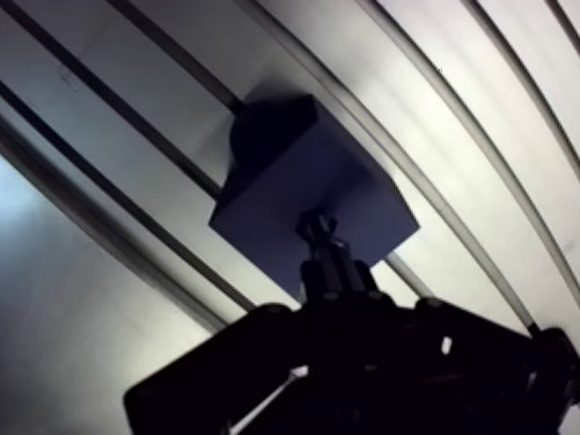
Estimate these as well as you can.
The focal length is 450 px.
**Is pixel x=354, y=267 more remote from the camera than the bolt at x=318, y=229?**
no

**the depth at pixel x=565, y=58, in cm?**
24.0 centimetres

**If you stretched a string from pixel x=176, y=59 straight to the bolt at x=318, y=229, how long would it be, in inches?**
5.4 inches

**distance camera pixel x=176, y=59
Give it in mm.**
250 millimetres

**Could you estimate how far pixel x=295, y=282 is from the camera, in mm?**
227 millimetres

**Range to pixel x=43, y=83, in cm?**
24.9 centimetres

